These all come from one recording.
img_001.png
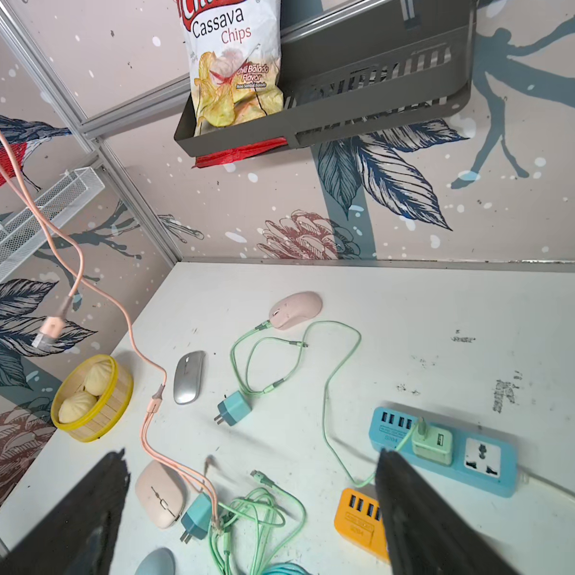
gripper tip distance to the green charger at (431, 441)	36.2 centimeters.
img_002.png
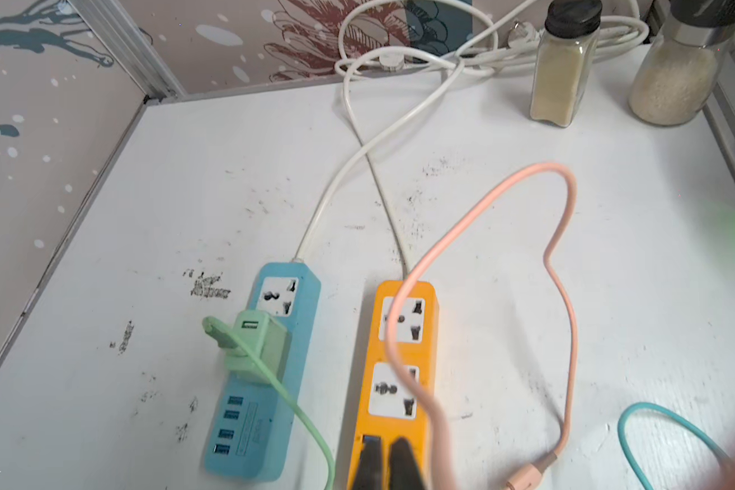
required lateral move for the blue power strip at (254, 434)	Left.
